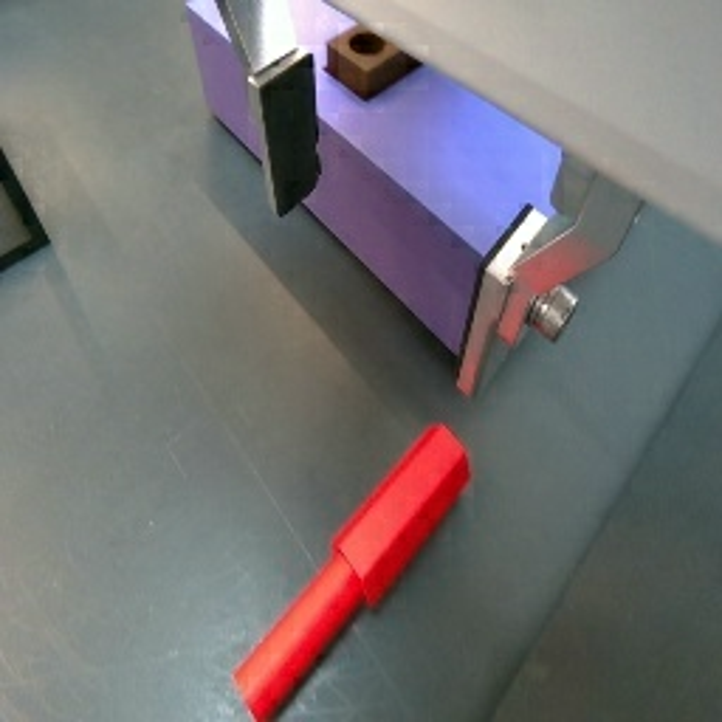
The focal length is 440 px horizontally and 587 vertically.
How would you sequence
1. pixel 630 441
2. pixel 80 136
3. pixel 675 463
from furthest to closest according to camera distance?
pixel 80 136 → pixel 630 441 → pixel 675 463

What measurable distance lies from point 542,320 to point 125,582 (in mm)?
160

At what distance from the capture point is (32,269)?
0.774 ft

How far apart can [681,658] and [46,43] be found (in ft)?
1.545

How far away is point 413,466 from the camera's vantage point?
16.5 centimetres

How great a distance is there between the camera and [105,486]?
0.594ft

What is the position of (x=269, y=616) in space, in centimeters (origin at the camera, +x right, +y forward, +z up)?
(-3.1, 16.0, -7.0)

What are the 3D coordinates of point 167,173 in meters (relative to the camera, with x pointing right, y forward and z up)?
(-0.116, 0.273, 0.088)

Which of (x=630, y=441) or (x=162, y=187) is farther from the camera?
(x=162, y=187)

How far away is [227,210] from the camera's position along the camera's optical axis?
10.18 inches

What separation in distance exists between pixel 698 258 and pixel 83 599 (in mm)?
325

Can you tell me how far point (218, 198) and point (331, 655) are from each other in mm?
200

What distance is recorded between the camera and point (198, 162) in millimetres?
279

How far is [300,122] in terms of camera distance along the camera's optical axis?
164 millimetres

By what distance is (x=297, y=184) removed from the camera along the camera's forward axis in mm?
178

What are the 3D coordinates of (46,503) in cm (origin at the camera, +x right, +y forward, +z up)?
(-12.5, 17.7, -4.4)

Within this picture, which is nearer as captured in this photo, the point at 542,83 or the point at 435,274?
the point at 542,83

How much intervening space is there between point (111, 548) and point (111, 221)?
15.0 cm

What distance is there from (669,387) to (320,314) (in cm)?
17.0

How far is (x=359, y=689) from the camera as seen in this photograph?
150 millimetres

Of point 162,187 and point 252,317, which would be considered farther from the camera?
point 162,187

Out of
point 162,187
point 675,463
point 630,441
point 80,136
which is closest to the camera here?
point 675,463

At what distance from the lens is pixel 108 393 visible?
201 millimetres
